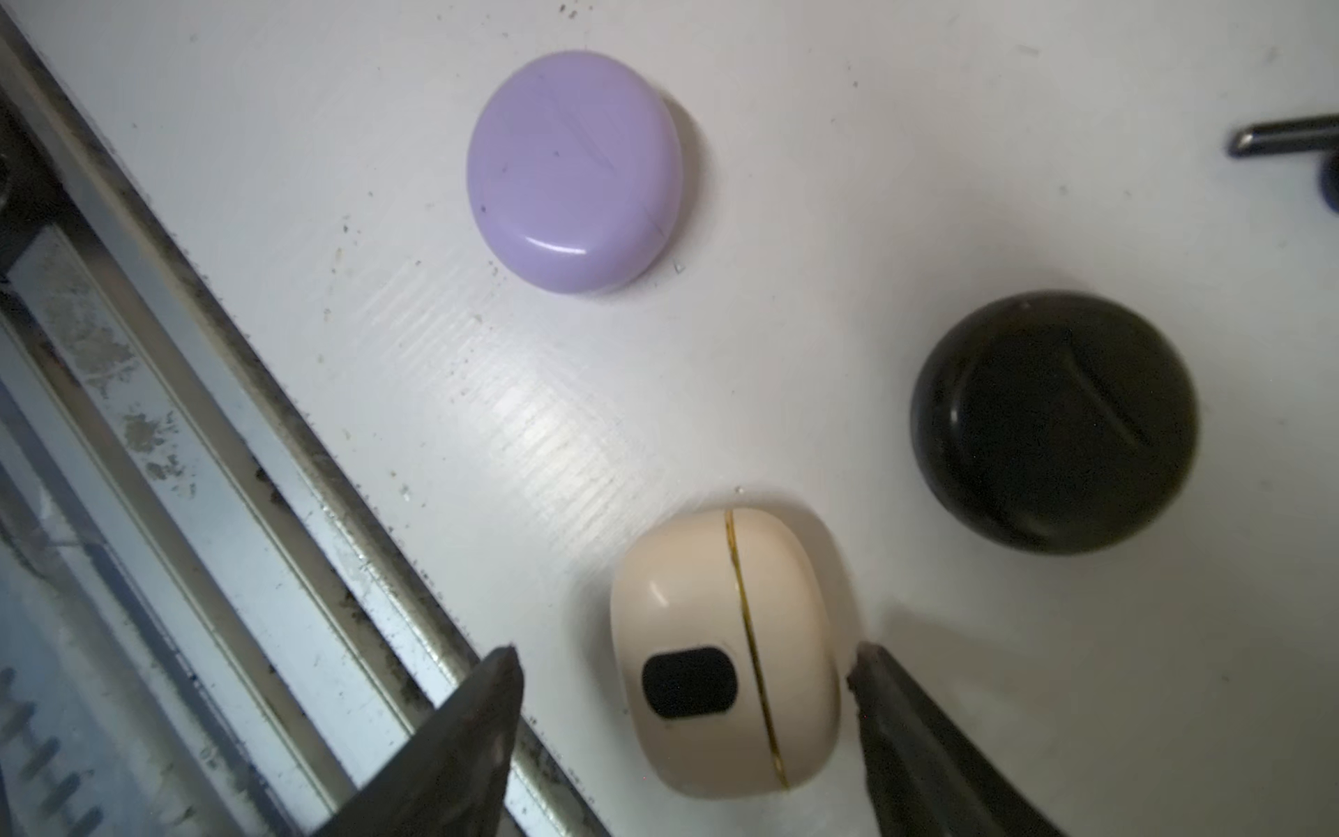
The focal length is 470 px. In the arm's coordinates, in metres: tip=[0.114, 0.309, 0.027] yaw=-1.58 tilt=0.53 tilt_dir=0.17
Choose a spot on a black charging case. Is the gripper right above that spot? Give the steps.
Black charging case: pixel (1054, 420)
Going straight down, the gripper lands at: (681, 673)
Offset right in the image ~ 0.071 m
Offset up in the image ~ 0.048 m
Image right, in the arm's axes = (cos(yaw), sin(yaw)) = (cos(-1.58), sin(-1.58)) = (-0.009, -1.000)
Image up, in the arm's axes = (-sin(yaw), cos(yaw)) = (1.000, -0.009)
Move = offset right * image right + offset up * image up = 0.071 * (-0.009, -1.000) + 0.048 * (1.000, -0.009) = (0.047, -0.071) m
Goal = tip + move = (0.114, 0.309) + (0.047, -0.071) = (0.161, 0.238) m
Distance to move = sqrt(0.047**2 + (-0.071)**2) = 0.085 m
Lined up (within 0.02 m)? 0.085 >= 0.02, so no
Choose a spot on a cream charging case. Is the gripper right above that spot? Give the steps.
Cream charging case: pixel (723, 653)
Going straight down, the gripper lands at: (681, 673)
Offset right in the image ~ 0.009 m
Offset up in the image ~ 0.005 m
Image right, in the arm's axes = (cos(yaw), sin(yaw)) = (cos(-1.58), sin(-1.58)) = (-0.009, -1.000)
Image up, in the arm's axes = (-sin(yaw), cos(yaw)) = (1.000, -0.009)
Move = offset right * image right + offset up * image up = 0.009 * (-0.009, -1.000) + 0.005 * (1.000, -0.009) = (0.005, -0.009) m
Goal = tip + move = (0.114, 0.309) + (0.005, -0.009) = (0.119, 0.300) m
Distance to move = sqrt(0.005**2 + (-0.009)**2) = 0.010 m
Lined up (within 0.02 m)? 0.010 < 0.02, so yes
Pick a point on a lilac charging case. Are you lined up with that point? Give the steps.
Lilac charging case: pixel (577, 169)
Going straight down, the gripper lands at: (681, 673)
Offset right in the image ~ -0.021 m
Offset up in the image ~ 0.097 m
Image right, in the arm's axes = (cos(yaw), sin(yaw)) = (cos(-1.58), sin(-1.58)) = (-0.009, -1.000)
Image up, in the arm's axes = (-sin(yaw), cos(yaw)) = (1.000, -0.009)
Move = offset right * image right + offset up * image up = -0.021 * (-0.009, -1.000) + 0.097 * (1.000, -0.009) = (0.097, 0.020) m
Goal = tip + move = (0.114, 0.309) + (0.097, 0.020) = (0.211, 0.329) m
Distance to move = sqrt(0.097**2 + 0.020**2) = 0.099 m
Lined up (within 0.02 m)? 0.099 >= 0.02, so no
